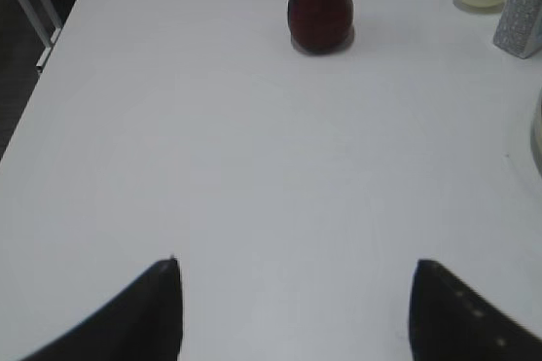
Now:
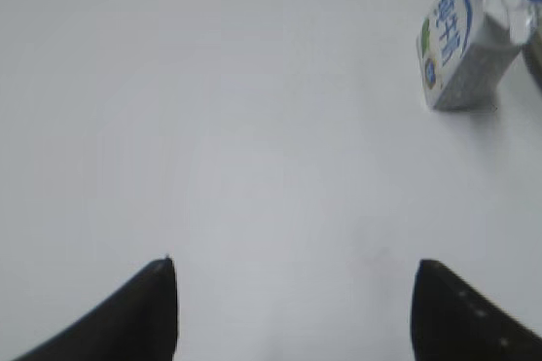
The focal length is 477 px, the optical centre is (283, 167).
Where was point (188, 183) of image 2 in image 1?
[236, 242]
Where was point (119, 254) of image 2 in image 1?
hidden
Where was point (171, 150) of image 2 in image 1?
[222, 213]
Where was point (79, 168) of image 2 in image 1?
[141, 227]
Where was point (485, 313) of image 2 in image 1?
on the gripper
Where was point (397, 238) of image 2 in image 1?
hidden
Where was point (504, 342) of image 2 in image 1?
on the gripper
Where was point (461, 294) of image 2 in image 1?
on the gripper
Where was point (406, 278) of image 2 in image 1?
hidden
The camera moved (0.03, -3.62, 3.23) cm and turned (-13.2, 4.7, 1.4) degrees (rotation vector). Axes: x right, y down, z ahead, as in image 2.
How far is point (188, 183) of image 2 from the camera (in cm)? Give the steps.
Same point in image 1: (236, 242)
Lens distortion: small
Corrected for the turn = (236, 242) rotated by (13.2, -4.7, -1.4) degrees = (197, 133)
Disparity in y = 133 - 183 = -50 px
Pixels from centre = 133 - 167 = -34 px
Depth = (focal length * move down - pixels from centre * move ahead) / disparity = (477 * (-3.62) - (-34) * 3.23) / (-50) = (-1726.74 - (-109.82)) / (-50) = -1616.92 / (-50) = 32.3 cm
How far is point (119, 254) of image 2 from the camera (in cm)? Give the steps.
Same point in image 1: hidden, so can't triangulate
Estimated depth ~ 29.8 cm
